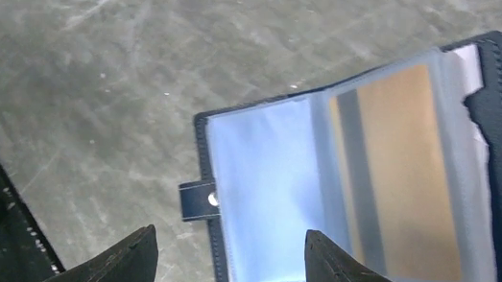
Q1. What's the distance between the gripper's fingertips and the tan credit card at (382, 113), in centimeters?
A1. 8.9 centimeters

